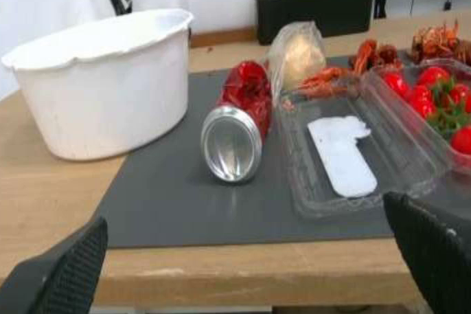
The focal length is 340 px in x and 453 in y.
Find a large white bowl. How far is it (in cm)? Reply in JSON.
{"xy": [103, 83], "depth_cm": 34.6}
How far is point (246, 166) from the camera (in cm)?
30.1
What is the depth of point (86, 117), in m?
0.364
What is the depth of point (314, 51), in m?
0.453
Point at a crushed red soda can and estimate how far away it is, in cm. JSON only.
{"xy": [237, 130], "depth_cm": 29.0}
